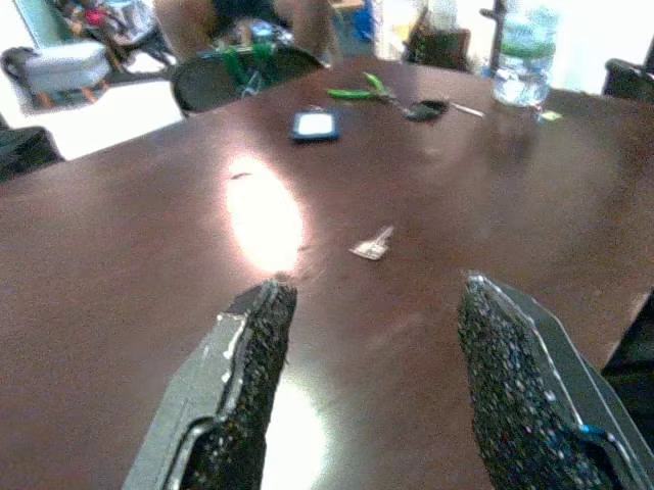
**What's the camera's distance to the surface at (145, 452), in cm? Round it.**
6cm

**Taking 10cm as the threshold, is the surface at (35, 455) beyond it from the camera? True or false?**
true

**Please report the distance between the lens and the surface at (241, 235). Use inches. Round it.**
15in

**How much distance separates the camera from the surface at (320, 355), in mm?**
264mm

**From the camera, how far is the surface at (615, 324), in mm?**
261mm

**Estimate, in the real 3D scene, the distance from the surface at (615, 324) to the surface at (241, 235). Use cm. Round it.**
30cm

